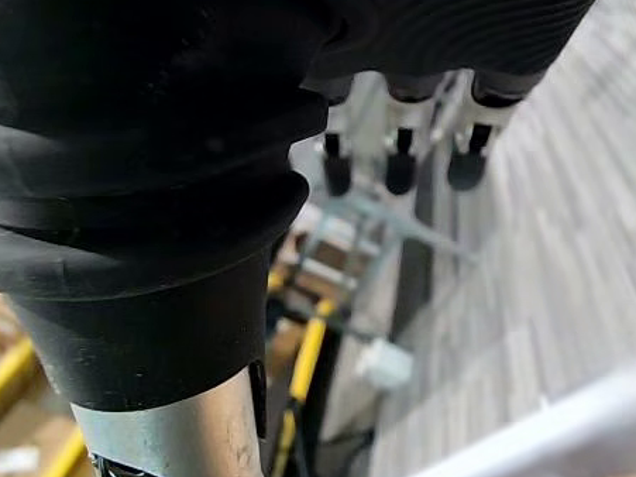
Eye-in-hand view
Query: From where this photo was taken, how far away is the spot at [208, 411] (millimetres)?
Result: 72 mm
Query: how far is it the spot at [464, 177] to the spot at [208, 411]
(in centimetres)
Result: 12.0 cm
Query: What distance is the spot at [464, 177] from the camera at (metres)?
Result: 0.153 m
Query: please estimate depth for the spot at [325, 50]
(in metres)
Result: 0.070 m
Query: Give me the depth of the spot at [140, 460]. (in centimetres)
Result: 7.0 cm
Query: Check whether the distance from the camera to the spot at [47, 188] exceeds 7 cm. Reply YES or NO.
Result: NO
